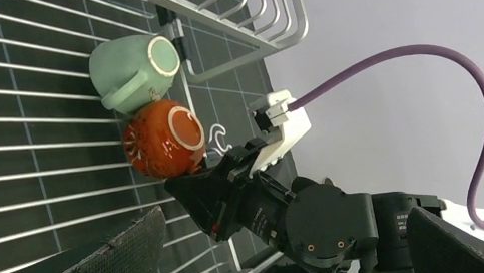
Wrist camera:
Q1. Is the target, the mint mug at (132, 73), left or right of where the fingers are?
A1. left

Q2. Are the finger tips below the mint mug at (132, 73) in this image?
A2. yes

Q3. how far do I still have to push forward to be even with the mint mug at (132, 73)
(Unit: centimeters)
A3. 23.7 cm

